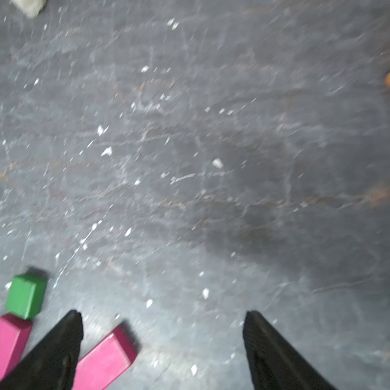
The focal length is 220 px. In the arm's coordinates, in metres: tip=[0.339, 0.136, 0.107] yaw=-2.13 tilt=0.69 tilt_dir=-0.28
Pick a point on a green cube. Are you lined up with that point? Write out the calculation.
Green cube: pixel (24, 296)
Spot straight below the gripper: (192, 283)
Offset right in the image ≈ -0.157 m
Offset up in the image ≈ -0.017 m
Image right, in the arm's axes = (cos(yaw), sin(yaw)) = (cos(-2.13), sin(-2.13)) = (-0.531, -0.848)
Image up, in the arm's axes = (-sin(yaw), cos(yaw)) = (0.848, -0.531)
Move = offset right · image right + offset up · image up = -0.157 · (-0.531, -0.848) + (-0.017) · (0.848, -0.531) = (0.069, 0.142) m
New position = tip + move = (0.339, 0.136) + (0.069, 0.142) = (0.408, 0.278) m
Length of the move = √(0.069² + 0.142²) = 0.158 m
Lined up (within 0.02 m)? 0.158 ≥ 0.02, so no
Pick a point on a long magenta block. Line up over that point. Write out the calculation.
Long magenta block: pixel (103, 360)
Spot straight below the gripper: (192, 283)
Offset right in the image ≈ -0.073 m
Offset up in the image ≈ -0.059 m
Image right, in the arm's axes = (cos(yaw), sin(yaw)) = (cos(-2.13), sin(-2.13)) = (-0.531, -0.848)
Image up, in the arm's axes = (-sin(yaw), cos(yaw)) = (0.848, -0.531)
Move = offset right · image right + offset up · image up = -0.073 · (-0.531, -0.848) + (-0.059) · (0.848, -0.531) = (-0.011, 0.093) m
New position = tip + move = (0.339, 0.136) + (-0.011, 0.093) = (0.328, 0.229) m
Length of the move = √((-0.011)² + 0.093²) = 0.094 m
Lined up to begin with (within 0.02 m)? 0.094 ≥ 0.02, so no
